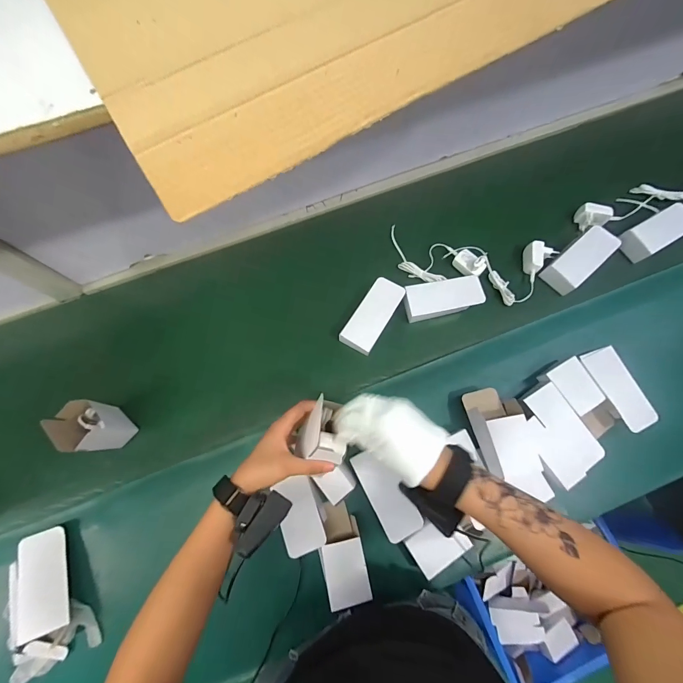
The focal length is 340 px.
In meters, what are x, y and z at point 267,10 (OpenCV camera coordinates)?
(-0.067, -0.301, 0.305)

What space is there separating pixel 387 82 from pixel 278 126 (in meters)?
0.093

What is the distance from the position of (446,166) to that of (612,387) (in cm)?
57.1

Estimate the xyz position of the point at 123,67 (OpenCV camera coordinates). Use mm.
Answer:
(-173, -218, 267)

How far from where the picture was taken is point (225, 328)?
77.9 centimetres

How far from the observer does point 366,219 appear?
0.784 metres

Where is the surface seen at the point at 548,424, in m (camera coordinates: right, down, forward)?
(0.343, 0.138, 0.557)

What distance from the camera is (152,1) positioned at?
0.959ft

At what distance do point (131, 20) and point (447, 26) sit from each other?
26.4 centimetres

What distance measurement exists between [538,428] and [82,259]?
889 mm

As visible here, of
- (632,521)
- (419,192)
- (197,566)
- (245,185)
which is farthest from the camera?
(632,521)

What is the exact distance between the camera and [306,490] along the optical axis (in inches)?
21.68

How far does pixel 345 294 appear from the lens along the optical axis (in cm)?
82.4

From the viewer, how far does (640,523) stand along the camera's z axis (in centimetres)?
103.2

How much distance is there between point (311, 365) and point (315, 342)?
0.058 meters

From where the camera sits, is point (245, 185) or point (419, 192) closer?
point (245, 185)

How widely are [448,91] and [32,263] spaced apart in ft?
2.863

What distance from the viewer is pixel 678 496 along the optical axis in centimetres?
83.5

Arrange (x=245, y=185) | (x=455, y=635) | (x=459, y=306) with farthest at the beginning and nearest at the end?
(x=459, y=306), (x=455, y=635), (x=245, y=185)

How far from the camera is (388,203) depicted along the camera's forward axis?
76.9 cm

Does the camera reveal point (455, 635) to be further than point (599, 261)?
No

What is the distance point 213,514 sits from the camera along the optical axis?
379mm

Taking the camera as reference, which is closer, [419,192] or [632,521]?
[419,192]
